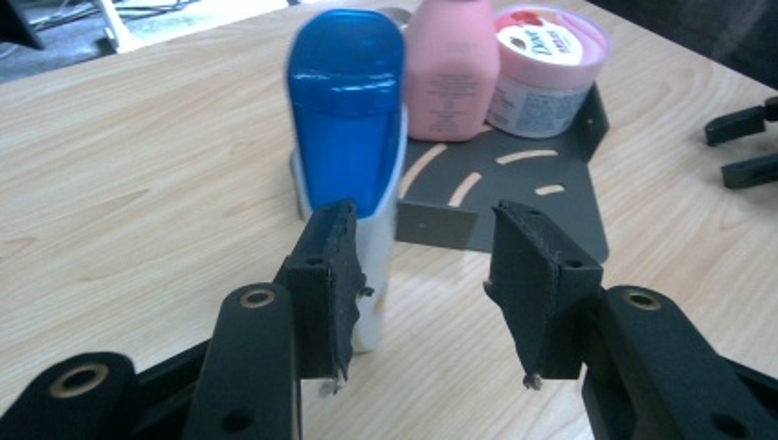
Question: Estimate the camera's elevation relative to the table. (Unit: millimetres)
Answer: about 223 millimeters

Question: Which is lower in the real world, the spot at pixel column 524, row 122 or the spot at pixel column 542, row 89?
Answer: the spot at pixel column 524, row 122

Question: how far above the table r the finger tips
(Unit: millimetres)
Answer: about 129 millimeters

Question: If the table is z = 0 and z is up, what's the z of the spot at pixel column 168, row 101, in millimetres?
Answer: about 0 millimeters

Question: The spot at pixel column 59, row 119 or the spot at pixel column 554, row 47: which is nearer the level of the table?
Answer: the spot at pixel column 59, row 119

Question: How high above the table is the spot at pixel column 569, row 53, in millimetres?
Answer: about 72 millimeters

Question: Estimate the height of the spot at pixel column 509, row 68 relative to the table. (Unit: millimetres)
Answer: about 60 millimeters

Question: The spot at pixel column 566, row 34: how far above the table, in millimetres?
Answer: about 73 millimeters

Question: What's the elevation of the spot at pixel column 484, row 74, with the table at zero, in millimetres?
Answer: about 70 millimeters

